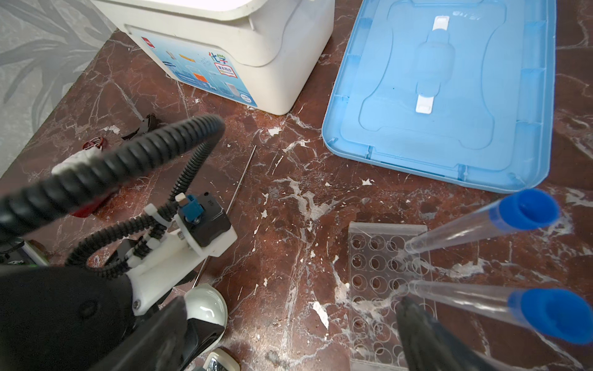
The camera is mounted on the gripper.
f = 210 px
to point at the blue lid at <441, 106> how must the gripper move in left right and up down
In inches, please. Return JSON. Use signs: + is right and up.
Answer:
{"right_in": 8.1, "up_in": 2.1}
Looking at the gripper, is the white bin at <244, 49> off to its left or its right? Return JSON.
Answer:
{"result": "left"}
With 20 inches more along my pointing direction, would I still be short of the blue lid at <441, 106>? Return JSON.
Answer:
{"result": false}
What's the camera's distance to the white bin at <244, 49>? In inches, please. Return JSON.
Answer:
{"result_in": 8.5}
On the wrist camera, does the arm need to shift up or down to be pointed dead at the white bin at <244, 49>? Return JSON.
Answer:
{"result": "up"}
